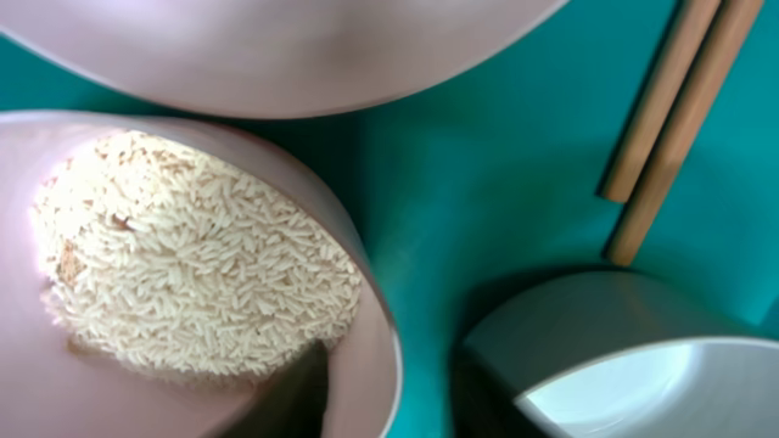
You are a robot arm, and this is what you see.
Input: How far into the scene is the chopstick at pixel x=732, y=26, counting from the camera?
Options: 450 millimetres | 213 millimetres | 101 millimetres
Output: 101 millimetres
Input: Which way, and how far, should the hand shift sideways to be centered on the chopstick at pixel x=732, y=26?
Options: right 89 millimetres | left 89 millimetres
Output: right 89 millimetres
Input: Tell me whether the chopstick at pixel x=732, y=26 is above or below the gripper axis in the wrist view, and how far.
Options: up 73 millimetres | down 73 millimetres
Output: up 73 millimetres
